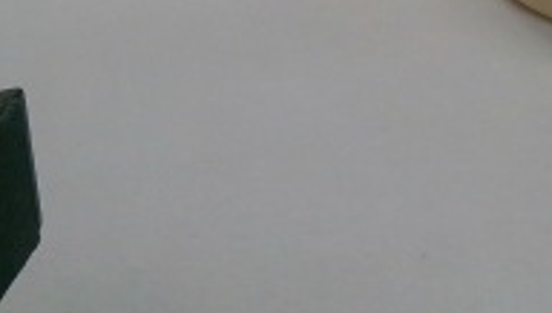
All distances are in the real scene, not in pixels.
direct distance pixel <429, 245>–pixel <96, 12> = 0.19 meters
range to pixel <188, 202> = 0.21 meters
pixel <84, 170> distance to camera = 0.22 meters
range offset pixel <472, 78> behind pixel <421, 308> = 0.11 meters
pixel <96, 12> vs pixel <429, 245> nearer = pixel <429, 245>
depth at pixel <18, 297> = 0.18 meters
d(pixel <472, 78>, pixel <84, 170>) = 0.18 meters
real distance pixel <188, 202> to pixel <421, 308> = 0.08 meters
